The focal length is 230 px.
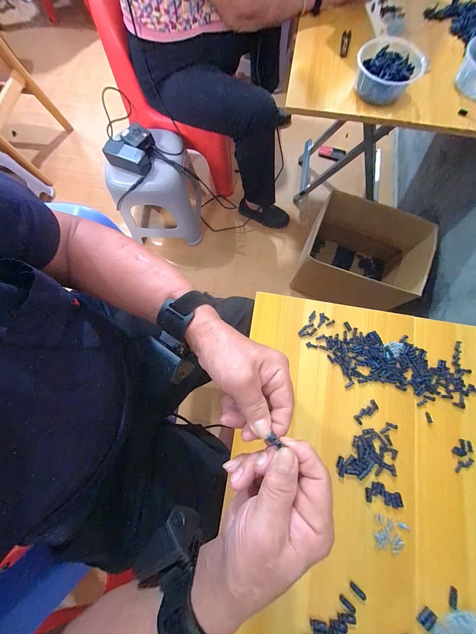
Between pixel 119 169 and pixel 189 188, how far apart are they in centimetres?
35.0

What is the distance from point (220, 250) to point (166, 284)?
82.9 centimetres

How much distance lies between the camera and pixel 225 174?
98.0 cm

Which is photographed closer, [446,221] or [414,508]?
[414,508]

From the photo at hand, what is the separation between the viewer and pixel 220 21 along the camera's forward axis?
629mm

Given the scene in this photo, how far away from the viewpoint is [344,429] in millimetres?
376

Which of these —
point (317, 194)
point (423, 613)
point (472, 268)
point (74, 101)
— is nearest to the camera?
point (423, 613)

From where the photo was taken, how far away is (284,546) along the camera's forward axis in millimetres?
160

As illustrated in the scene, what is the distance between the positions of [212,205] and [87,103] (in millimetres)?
995

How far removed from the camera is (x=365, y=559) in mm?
337

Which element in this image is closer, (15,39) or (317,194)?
(317,194)

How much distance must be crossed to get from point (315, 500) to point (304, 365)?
244 mm

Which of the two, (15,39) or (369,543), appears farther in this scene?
(15,39)

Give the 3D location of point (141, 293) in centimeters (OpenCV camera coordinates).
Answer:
(-10.6, -2.6, 25.1)

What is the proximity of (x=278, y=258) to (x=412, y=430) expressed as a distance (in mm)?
794

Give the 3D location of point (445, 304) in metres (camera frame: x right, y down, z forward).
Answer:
(0.620, -0.038, 0.681)

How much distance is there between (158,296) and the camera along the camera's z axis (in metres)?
0.247

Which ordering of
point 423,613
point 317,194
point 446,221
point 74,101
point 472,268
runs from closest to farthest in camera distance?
point 423,613, point 472,268, point 446,221, point 317,194, point 74,101

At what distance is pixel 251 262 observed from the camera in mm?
1027

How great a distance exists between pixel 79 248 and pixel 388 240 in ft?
3.311

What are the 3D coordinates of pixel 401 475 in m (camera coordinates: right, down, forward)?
(0.256, 0.249, 0.358)

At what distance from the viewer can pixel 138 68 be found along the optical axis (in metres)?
0.743

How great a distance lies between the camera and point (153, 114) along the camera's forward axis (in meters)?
0.846
